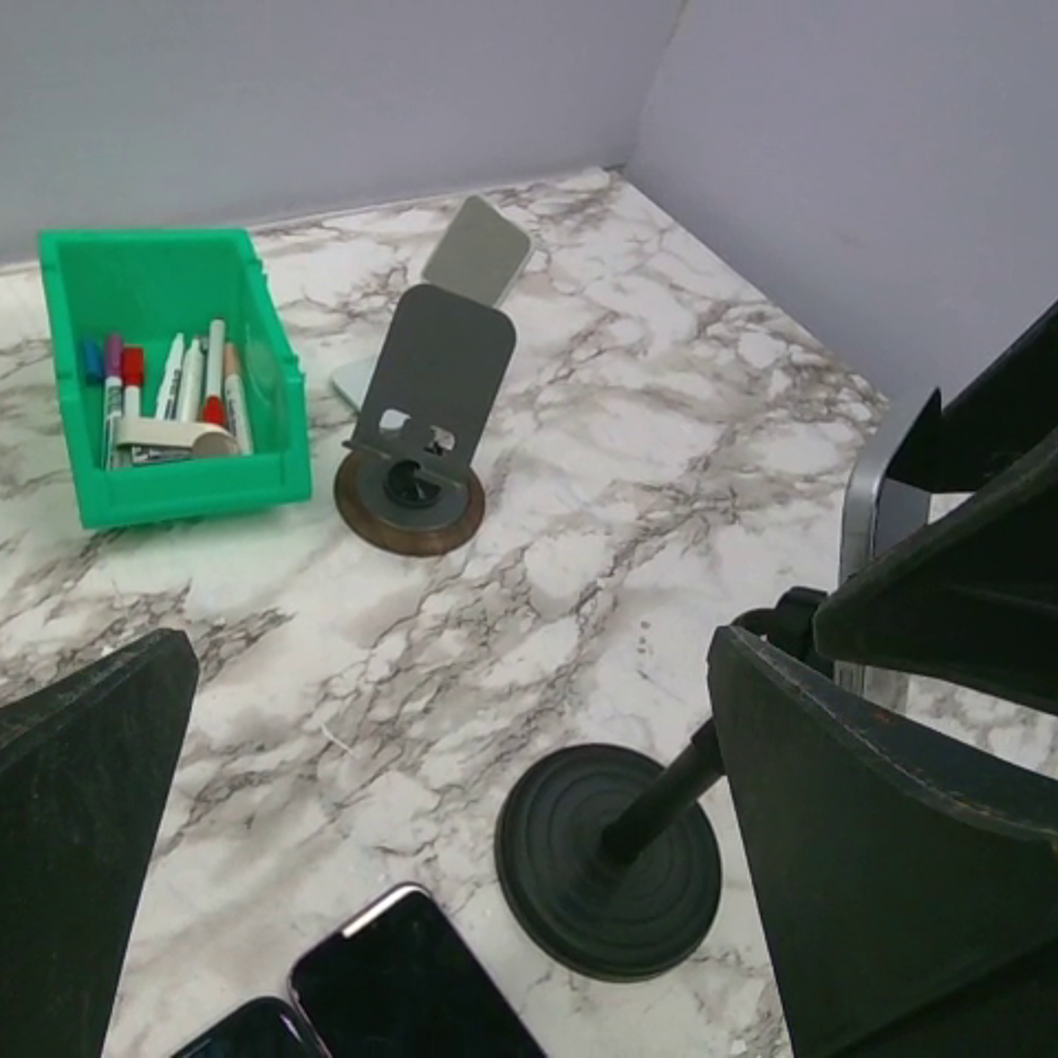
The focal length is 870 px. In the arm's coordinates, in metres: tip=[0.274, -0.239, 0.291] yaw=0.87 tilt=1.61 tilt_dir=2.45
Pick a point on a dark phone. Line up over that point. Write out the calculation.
Dark phone: pixel (265, 1026)
Going straight down, the gripper lands at: (316, 1021)
Gap right in the image ~ -0.019 m
Gap up in the image ~ -0.003 m
Image right, in the arm's axes = (cos(yaw), sin(yaw)) = (cos(0.87), sin(0.87)) = (0.645, 0.764)
Image up, in the arm's axes = (-sin(yaw), cos(yaw)) = (-0.764, 0.645)
Move = gap right * image right + gap up * image up = -0.019 * (0.645, 0.764) + (-0.003) * (-0.764, 0.645) = (-0.010, -0.016) m
New position = tip + move = (0.274, -0.239) + (-0.010, -0.016) = (0.264, -0.255) m
Distance to move = sqrt((-0.010)**2 + (-0.016)**2) = 0.019 m
Already lined up (within 0.02 m)? 0.019 < 0.02, so yes
